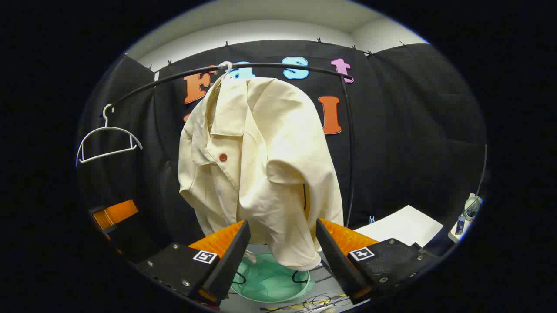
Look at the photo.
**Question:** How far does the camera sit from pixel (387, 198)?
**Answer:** around 1072 millimetres

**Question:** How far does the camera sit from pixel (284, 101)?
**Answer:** around 221 millimetres

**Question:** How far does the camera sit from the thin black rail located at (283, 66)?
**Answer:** around 315 millimetres

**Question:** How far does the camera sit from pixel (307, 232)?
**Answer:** around 230 millimetres

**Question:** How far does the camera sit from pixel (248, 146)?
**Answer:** around 237 millimetres

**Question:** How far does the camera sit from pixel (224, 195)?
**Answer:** around 286 millimetres

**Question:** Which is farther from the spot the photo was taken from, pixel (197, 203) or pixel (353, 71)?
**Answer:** pixel (353, 71)

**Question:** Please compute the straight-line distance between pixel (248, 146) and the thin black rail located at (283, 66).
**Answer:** around 297 millimetres

